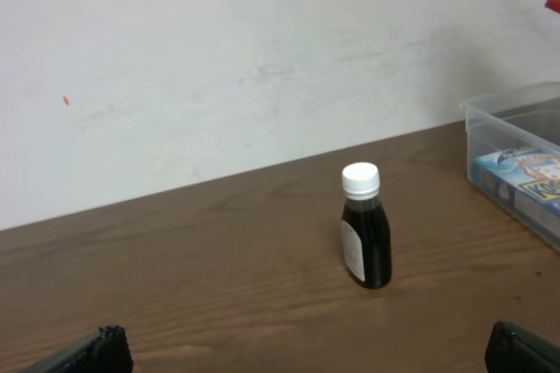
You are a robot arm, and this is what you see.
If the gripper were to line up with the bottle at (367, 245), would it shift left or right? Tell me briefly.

I'm going with right.

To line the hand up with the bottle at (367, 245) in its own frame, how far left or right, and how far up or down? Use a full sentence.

Move the gripper 0.058 m to the right and 0.096 m down.

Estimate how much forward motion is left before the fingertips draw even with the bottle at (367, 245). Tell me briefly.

That'd be 0.202 m.

